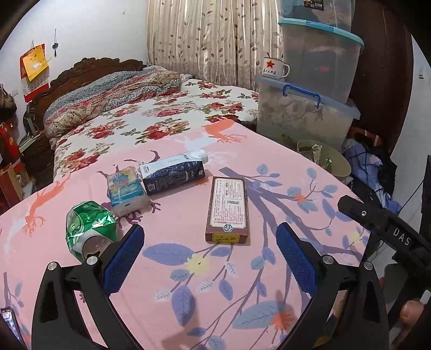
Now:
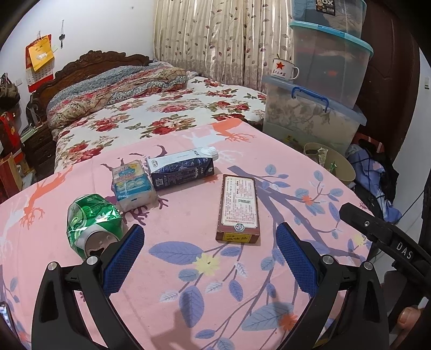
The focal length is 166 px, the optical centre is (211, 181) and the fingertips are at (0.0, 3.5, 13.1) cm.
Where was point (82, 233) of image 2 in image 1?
[79, 238]
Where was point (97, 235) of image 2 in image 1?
[93, 239]
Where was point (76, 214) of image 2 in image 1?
[74, 220]
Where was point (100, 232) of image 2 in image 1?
[96, 236]
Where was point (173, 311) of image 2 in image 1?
[165, 310]
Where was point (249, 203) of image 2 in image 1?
[237, 203]
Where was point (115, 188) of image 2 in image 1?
[110, 194]
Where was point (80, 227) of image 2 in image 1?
[78, 233]
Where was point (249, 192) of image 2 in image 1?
[238, 193]
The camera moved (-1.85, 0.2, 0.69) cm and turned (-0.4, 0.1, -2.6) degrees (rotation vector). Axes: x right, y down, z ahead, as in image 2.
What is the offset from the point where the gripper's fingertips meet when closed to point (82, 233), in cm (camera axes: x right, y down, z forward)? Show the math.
Same point in image 1: (79, 238)
Lens distortion: too large to triangulate
Depth by eye ≈ 14.7 cm
Right of the camera ≈ -15.6 cm
Down from the camera ≈ 6.4 cm
From the fingertips = (right, down, depth) − fingertips = (-15.6, 6.4, 14.7) − (0.0, 3.5, 13.1) = (-15.6, 2.9, 1.6) cm
Between the fingers? no
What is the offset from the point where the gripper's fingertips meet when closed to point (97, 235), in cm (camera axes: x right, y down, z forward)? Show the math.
Same point in image 1: (93, 239)
Lens distortion: too large to triangulate
Depth by eye ≈ 15.5 cm
Right of the camera ≈ -13.6 cm
Down from the camera ≈ 6.5 cm
From the fingertips = (right, down, depth) − fingertips = (-13.6, 6.5, 15.5) − (0.0, 3.5, 13.1) = (-13.6, 3.0, 2.4) cm
Between the fingers? no
